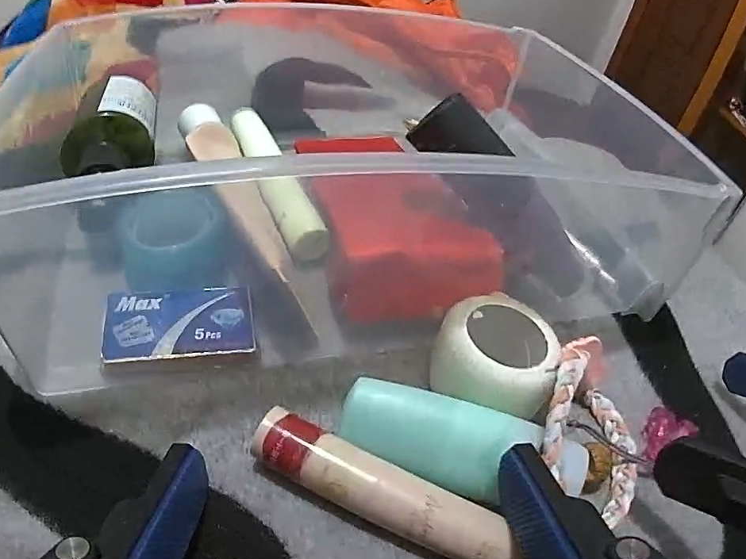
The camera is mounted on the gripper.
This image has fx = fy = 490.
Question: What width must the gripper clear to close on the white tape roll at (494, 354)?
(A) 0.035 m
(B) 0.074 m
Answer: (A)

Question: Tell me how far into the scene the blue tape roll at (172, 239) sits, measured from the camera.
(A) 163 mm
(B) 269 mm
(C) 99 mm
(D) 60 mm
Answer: (C)

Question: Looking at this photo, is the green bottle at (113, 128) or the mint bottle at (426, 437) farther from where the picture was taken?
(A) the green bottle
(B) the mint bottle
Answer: (A)

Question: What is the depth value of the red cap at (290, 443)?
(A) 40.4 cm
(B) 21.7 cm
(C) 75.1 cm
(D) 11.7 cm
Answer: (D)

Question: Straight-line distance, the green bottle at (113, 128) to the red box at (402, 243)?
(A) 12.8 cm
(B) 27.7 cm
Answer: (A)

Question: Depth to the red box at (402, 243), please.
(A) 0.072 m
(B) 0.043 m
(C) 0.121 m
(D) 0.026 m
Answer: (C)

